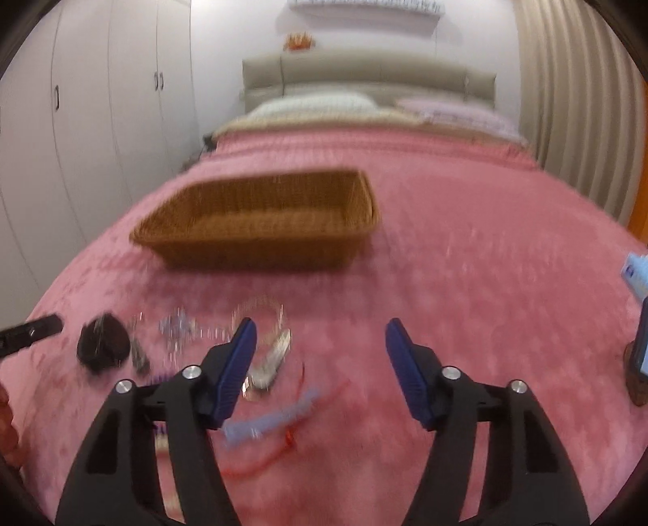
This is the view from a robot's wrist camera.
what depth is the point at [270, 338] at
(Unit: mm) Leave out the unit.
191
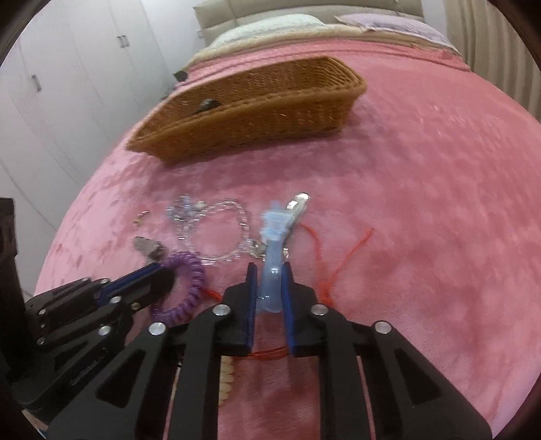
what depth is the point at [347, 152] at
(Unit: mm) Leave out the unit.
182
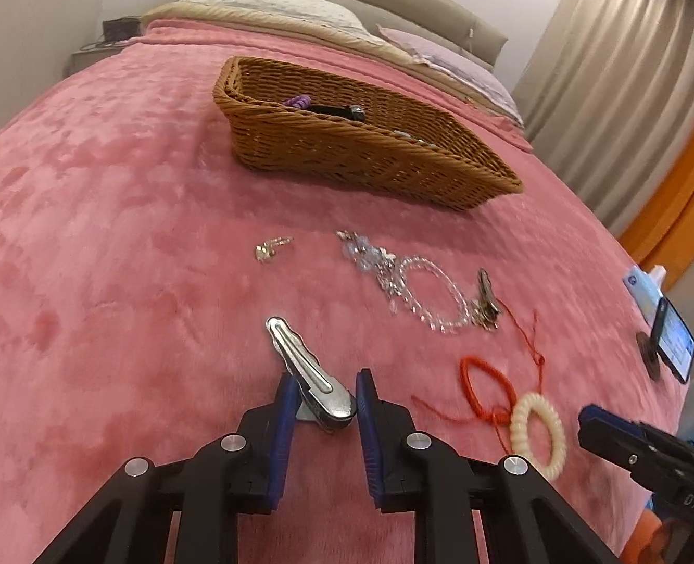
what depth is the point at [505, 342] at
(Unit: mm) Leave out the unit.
195
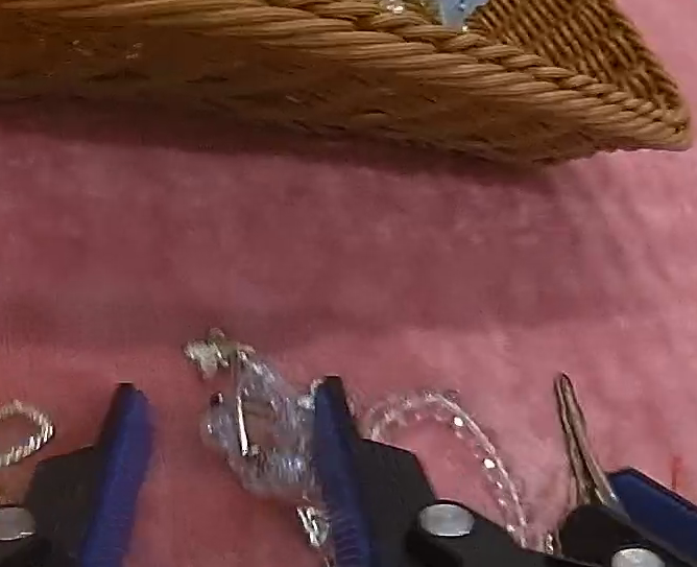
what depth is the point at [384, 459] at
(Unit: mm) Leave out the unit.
98
